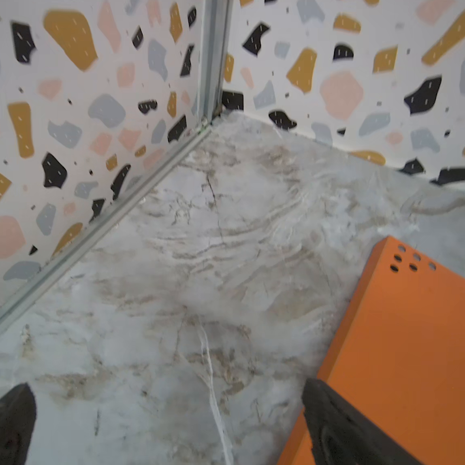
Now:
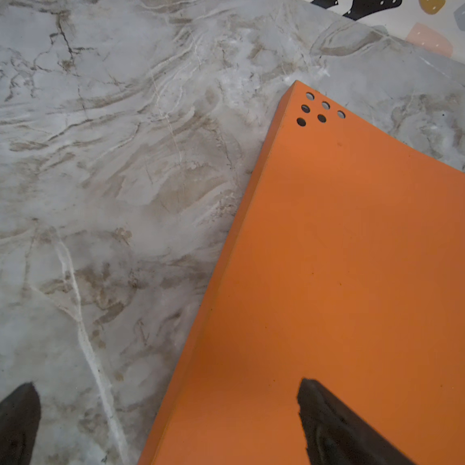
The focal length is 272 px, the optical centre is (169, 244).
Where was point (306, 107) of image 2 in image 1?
[398, 257]
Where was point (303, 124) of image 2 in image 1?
[396, 270]
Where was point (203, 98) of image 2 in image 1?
[308, 237]
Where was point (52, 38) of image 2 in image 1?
[203, 187]
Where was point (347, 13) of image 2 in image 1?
[435, 180]
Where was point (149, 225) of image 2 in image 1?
[265, 327]
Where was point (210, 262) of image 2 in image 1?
[313, 367]
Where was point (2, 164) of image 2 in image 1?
[167, 266]
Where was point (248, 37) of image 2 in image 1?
[345, 195]
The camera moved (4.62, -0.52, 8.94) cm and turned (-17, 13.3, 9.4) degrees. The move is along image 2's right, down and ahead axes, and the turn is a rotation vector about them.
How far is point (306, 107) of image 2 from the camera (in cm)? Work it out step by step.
In image 1: (398, 257)
Lens distortion: small, but non-square pixels can throw off triangulation
Depth ≈ 22.1 cm
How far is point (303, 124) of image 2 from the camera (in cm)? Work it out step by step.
In image 1: (396, 270)
Lens distortion: small, but non-square pixels can throw off triangulation
Depth ≈ 21.4 cm
